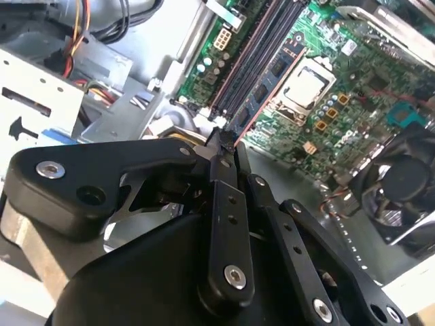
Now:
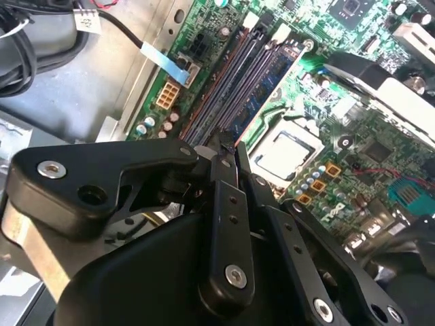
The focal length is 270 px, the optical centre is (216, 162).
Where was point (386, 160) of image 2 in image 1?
[384, 90]
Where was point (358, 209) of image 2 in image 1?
[364, 133]
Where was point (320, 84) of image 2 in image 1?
[332, 28]
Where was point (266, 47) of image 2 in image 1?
[294, 0]
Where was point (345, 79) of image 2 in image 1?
[351, 14]
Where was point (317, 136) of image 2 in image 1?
[331, 70]
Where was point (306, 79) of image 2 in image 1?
[322, 25]
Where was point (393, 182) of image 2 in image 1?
[390, 110]
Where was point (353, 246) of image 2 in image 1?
[360, 168]
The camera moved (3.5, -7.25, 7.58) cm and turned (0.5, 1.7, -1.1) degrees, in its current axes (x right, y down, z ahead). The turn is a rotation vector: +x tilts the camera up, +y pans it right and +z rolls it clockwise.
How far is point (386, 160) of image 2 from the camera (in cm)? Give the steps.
In image 1: (384, 90)
Lens distortion: small
Corrected for the turn = (384, 90) rotated by (-0.5, -1.7, 1.1) degrees = (374, 97)
Disparity in y = 97 − 160 = -63 px
Pixels from centre = 97 − 162 = -65 px
Depth = (focal length × move down − pixels from centre × move ahead) / disparity = (270 × (-7.25) − (-65) × 7.58) / (-63) = (-1957.5 − (-492.7)) / (-63) = -1464.8 / (-63) = 23.3 cm
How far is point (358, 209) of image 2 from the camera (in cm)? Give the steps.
In image 1: (364, 133)
Lens distortion: small
Corrected for the turn = (364, 133) rotated by (-0.5, -1.7, 1.1) degrees = (354, 139)
Disparity in y = 139 − 209 = -70 px
Pixels from centre = 139 − 162 = -23 px
Depth = (focal length × move down − pixels from centre × move ahead) / disparity = (270 × (-7.25) − (-23) × 7.58) / (-70) = (-1957.5 − (-174.34)) / (-70) = -1783.16 / (-70) = 25.5 cm
